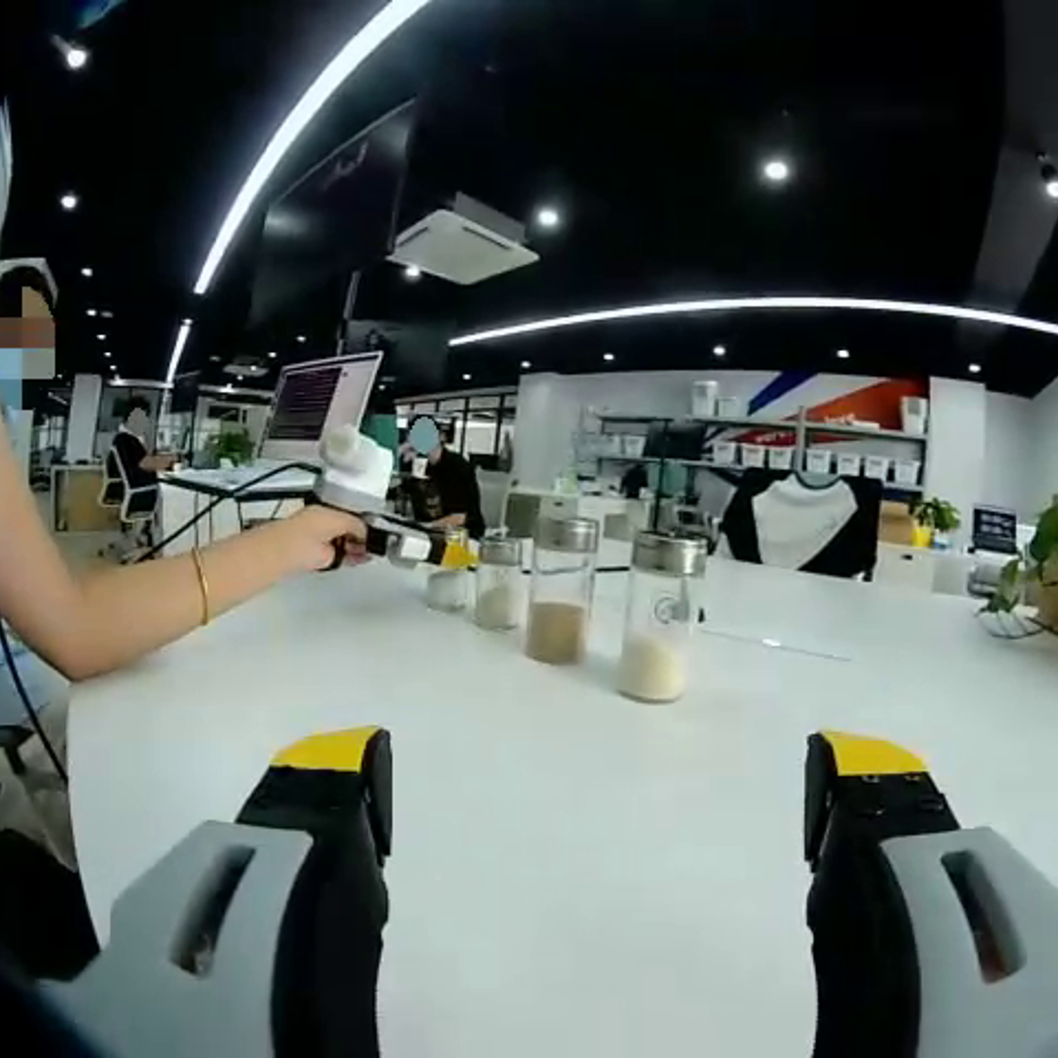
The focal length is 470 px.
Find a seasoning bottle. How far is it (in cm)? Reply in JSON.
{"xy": [671, 563], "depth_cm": 31.7}
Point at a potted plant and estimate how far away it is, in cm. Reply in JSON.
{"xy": [935, 516], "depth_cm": 245.5}
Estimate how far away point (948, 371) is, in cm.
376.4
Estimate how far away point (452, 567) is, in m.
0.475
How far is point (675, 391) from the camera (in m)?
5.564
